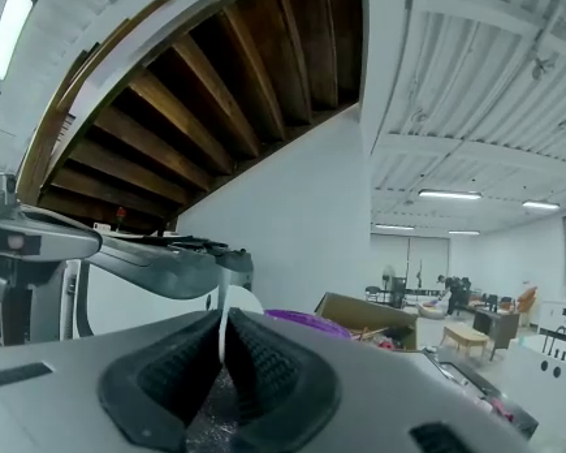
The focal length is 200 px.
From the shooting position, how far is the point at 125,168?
102.7 centimetres

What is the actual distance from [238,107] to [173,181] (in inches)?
33.70

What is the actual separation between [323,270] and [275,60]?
1.585 metres

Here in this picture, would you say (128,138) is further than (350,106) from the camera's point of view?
No

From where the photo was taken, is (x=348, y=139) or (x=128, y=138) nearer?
(x=128, y=138)

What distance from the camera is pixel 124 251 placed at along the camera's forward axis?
0.423 meters

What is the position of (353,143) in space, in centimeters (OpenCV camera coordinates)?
(67.2, -74.6, 175.6)

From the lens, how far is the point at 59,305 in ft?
1.026

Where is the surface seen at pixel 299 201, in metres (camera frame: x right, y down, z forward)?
(0.150, -0.219, 1.727)

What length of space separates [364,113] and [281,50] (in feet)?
3.446

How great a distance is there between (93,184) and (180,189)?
2.569 ft

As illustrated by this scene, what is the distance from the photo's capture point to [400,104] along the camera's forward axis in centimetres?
172.7

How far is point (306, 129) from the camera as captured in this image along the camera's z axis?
5.676 feet

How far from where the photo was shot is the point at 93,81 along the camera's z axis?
723 mm

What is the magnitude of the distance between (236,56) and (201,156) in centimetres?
80.3

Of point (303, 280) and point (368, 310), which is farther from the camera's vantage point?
point (303, 280)

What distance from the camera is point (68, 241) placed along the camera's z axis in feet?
0.346

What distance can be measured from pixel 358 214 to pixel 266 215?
0.796 m

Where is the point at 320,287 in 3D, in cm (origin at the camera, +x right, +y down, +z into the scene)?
(32.4, 50.2, 165.4)

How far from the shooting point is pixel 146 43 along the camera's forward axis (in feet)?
1.761

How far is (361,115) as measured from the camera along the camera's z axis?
173.5 cm
